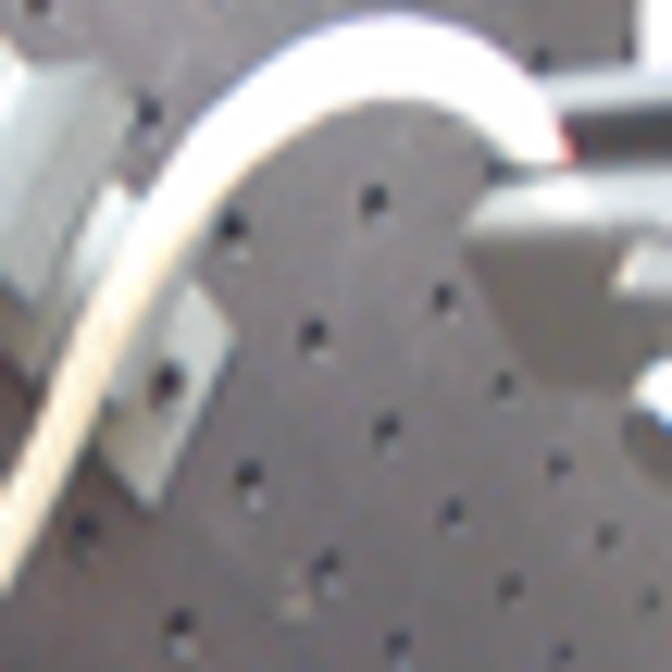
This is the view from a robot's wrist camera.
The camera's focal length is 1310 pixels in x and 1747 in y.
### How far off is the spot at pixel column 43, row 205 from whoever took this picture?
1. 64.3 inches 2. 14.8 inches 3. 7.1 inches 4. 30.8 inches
3

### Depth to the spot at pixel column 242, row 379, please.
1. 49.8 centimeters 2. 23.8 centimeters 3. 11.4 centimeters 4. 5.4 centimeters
2

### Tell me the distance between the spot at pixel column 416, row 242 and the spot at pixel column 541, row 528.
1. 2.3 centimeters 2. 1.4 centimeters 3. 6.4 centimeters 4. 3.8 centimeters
3

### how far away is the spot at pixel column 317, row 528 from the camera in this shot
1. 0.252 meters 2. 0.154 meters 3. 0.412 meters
1

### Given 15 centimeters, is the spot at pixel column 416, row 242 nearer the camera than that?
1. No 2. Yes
1

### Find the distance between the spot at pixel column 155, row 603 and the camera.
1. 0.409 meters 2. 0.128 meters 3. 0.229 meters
3

